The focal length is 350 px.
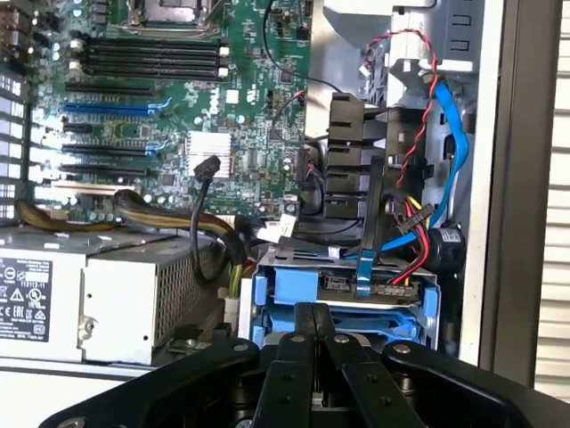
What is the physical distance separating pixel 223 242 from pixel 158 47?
217 mm

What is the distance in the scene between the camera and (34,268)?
0.211m

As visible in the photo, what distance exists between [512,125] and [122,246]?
0.872ft

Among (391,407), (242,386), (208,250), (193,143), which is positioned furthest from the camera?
(193,143)

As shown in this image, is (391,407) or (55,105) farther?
(55,105)

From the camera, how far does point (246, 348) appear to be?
0.342 feet

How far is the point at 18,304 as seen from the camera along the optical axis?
0.211 metres

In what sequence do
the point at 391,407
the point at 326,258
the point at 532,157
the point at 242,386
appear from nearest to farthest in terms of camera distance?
the point at 391,407
the point at 242,386
the point at 532,157
the point at 326,258

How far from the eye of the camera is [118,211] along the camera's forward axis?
27.7 centimetres

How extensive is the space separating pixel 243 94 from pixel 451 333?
0.280 meters

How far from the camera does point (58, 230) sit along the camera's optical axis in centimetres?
31.4

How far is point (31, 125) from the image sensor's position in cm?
36.1

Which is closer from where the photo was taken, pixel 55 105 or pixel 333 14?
pixel 333 14

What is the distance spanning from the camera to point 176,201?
1.169ft

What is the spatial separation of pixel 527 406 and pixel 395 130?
220mm

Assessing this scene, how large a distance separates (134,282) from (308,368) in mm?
153

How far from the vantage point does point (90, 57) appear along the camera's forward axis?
35.4 cm

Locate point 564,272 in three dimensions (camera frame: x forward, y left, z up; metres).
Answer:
(0.366, -0.295, -0.058)

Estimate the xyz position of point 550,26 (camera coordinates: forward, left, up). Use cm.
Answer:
(19.6, -15.0, 10.8)

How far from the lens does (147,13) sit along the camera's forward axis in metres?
0.354

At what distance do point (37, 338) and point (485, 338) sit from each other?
0.266 m

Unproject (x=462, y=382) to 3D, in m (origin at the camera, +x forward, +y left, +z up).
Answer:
(0.087, -0.045, -0.042)

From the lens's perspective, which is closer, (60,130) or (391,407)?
(391,407)
